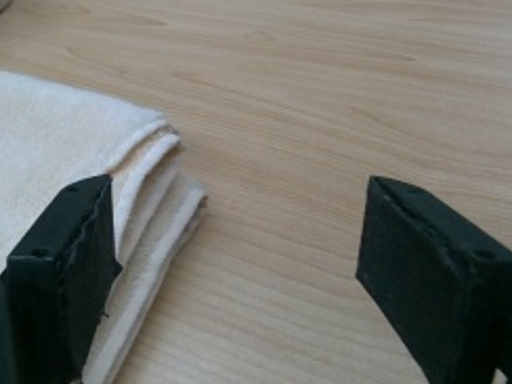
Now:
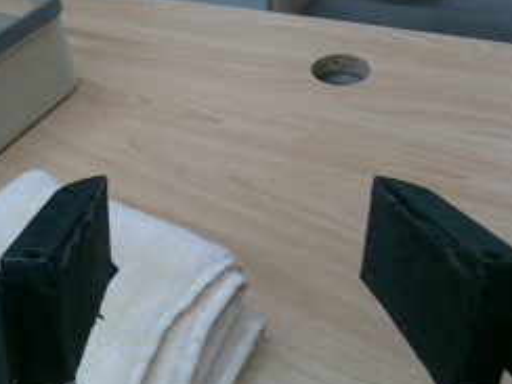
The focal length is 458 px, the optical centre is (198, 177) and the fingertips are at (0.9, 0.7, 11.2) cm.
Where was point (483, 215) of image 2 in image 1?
[430, 91]
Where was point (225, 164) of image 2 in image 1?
[169, 62]
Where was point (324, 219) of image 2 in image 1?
[270, 104]
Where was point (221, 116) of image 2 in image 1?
[165, 19]
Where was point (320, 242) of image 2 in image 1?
[266, 125]
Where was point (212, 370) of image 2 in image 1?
[148, 234]
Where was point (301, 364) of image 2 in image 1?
[246, 235]
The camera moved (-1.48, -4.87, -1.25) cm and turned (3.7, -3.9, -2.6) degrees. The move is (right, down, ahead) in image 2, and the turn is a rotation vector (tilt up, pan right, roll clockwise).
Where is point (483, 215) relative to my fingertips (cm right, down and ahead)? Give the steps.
In image 1: (430, 91)
Lens distortion: small
With the camera's turn undone = (430, 91) rotated by (-3.7, 3.9, 2.6) degrees = (471, 130)
Shift in y = 130 - 215 = -85 px
Pixels from centre = 130 - 177 = -47 px
Depth = (focal length * move down - pixels from centre * move ahead) / shift = (458 * (-4.87) - (-47) * (-1.25)) / (-85) = (-2230.46 - 58.75) / (-85) = -2289.21 / (-85) = 26.9 cm
Right of the camera: about 16.9 cm
Down from the camera: about 2.2 cm
Offset = (right, down, depth) - fingertips = (16.9, 2.2, 26.9) - (0.9, 0.7, 11.2) = (16.0, 1.5, 15.7) cm
Would the fingertips close on that exact spot? no
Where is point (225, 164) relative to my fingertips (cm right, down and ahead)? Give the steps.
In image 1: (169, 62)
Lens distortion: small
With the camera's turn undone = (169, 62) rotated by (-3.7, 3.9, 2.6) degrees = (205, 93)
Shift in y = 93 - 164 = -71 px
Pixels from centre = 93 - 177 = -84 px
Depth = (focal length * move down - pixels from centre * move ahead) / shift = (458 * (-4.87) - (-84) * (-1.25)) / (-71) = (-2230.46 - 105) / (-71) = -2335.46 / (-71) = 32.9 cm
Right of the camera = (x - centre x) * depth / focal length = (225 - 198) * 32.9 / 458 = 1.9 cm
Down from the camera = (y - centre y) * depth / focal length = (164 - 177) * 32.9 / 458 = -0.9 cm
Offset = (right, down, depth) - fingertips = (1.9, -0.9, 32.9) - (0.9, 0.7, 11.2) = (1.0, -1.6, 21.7) cm
Would the fingertips close on that exact spot? no
